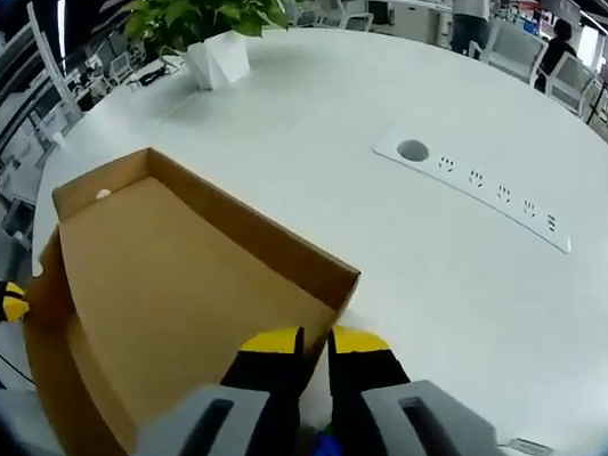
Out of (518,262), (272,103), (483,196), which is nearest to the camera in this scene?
(518,262)

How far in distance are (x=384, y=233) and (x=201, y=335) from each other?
0.177 metres

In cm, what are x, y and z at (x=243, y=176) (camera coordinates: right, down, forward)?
(-7.4, -6.3, 28.2)

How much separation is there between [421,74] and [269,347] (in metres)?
0.536

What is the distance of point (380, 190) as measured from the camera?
9.49 inches

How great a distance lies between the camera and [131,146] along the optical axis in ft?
1.316

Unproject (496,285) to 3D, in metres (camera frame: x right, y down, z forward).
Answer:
(0.178, 0.056, 0.166)

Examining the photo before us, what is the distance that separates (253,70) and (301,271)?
53.2 centimetres

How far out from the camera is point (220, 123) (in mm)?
362

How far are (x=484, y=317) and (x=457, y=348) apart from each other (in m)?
0.038

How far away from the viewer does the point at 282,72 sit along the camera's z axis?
445mm

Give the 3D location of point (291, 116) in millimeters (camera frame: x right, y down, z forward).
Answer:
(-20, -168, 337)

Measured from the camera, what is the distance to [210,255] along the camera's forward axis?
19.4cm

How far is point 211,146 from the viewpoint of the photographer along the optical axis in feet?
1.080

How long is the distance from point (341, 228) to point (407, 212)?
0.069 meters

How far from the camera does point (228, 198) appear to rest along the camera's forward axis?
0.187 metres

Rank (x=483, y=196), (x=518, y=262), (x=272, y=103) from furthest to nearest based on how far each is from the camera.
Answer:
1. (x=272, y=103)
2. (x=483, y=196)
3. (x=518, y=262)

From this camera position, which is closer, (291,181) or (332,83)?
(291,181)

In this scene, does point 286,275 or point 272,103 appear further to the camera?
point 272,103

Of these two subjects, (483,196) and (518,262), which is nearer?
(518,262)

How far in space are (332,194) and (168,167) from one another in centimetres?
18.8

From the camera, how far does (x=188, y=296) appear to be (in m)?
0.164

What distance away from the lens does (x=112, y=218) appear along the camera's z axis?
211 mm
